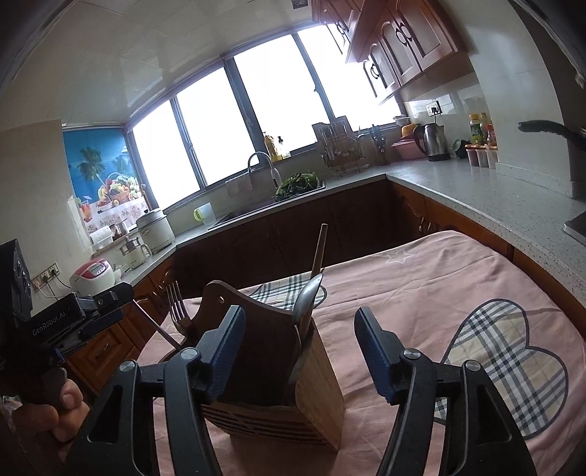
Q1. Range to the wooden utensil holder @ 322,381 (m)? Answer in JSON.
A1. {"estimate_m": 0.154}

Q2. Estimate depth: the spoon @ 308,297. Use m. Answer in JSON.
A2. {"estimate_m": 0.133}

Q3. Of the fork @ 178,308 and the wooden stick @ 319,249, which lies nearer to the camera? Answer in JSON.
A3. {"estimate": "wooden stick"}

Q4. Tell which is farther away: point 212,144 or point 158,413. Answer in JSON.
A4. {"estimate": "point 212,144"}

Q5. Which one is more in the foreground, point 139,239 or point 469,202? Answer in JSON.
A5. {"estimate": "point 469,202"}

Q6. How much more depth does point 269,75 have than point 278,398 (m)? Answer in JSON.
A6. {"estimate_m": 1.394}

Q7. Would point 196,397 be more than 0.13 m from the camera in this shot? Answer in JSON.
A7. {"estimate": false}

